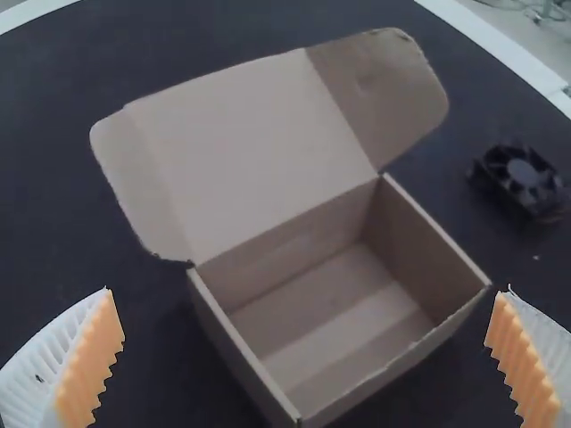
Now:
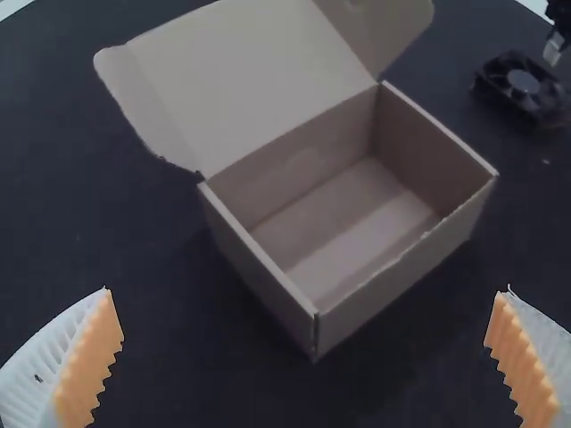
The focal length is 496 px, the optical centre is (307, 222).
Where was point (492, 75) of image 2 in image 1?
[492, 164]
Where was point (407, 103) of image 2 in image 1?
[407, 200]
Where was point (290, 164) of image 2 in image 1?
[281, 251]
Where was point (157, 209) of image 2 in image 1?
[141, 275]
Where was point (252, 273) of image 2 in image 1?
[235, 362]
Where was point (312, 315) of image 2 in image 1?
[295, 419]
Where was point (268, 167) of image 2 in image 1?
[260, 254]
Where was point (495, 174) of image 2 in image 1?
[488, 283]
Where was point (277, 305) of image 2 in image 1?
[257, 396]
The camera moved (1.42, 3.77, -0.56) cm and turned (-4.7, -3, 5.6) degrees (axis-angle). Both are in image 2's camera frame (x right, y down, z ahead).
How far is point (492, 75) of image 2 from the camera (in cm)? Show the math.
Same point in image 1: (492, 164)
Lens distortion: too large to triangulate
Depth by eye ≈ 49.0 cm
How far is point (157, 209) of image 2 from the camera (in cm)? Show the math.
Same point in image 1: (141, 275)
Lens distortion: too large to triangulate
Depth by eye ≈ 42.2 cm
